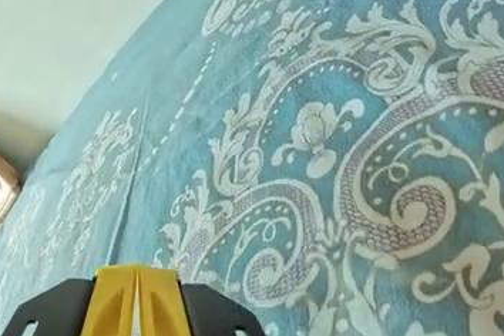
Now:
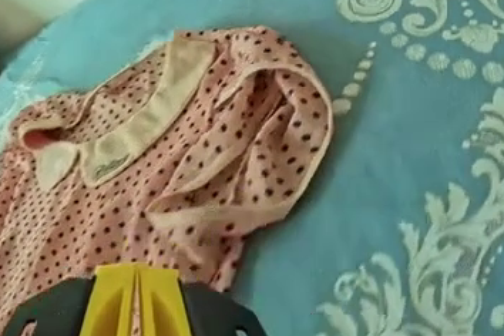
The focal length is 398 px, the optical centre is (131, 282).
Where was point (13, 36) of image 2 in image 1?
[30, 152]
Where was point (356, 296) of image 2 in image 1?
[182, 208]
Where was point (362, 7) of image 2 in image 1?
[213, 24]
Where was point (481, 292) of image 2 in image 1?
[263, 148]
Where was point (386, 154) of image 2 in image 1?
[208, 106]
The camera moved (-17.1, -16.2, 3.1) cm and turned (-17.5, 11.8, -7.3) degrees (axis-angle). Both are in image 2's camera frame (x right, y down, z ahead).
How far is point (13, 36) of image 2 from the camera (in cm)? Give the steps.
Match in image 1: (30, 152)
Lens distortion: too large to triangulate
Depth by eye ≈ 99.9 cm
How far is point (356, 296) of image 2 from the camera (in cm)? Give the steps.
Match in image 1: (182, 208)
Lens distortion: too large to triangulate
Depth by eye ≈ 25.9 cm
